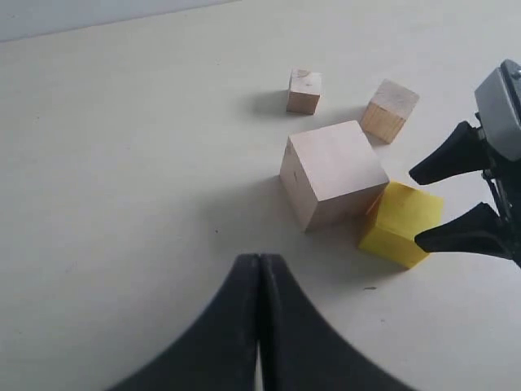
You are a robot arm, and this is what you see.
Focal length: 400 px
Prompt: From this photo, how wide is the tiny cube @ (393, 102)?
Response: 4.8 centimetres

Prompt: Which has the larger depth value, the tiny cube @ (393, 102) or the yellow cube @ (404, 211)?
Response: the tiny cube

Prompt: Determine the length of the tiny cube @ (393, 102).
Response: 6.8 centimetres

